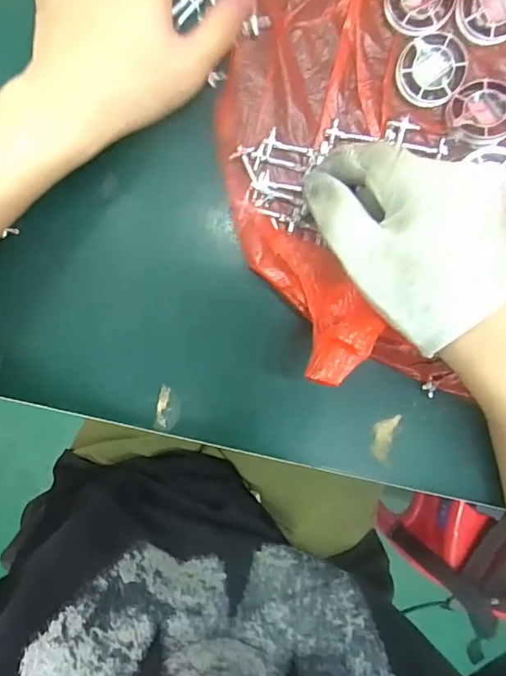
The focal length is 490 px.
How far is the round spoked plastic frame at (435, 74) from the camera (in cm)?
28.7
